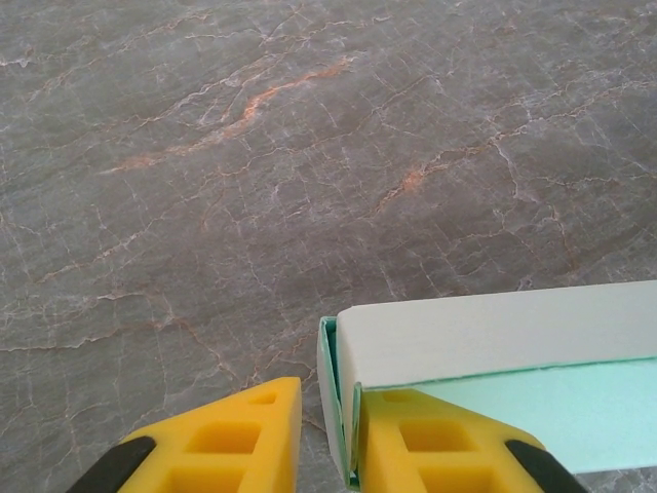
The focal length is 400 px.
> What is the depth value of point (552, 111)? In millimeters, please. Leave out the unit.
266
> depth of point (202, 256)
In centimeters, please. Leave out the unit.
22.0
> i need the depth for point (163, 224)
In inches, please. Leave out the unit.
9.0
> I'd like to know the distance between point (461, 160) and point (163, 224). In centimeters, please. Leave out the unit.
18.1
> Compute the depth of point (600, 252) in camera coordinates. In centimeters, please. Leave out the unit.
22.5
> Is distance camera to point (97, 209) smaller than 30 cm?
yes
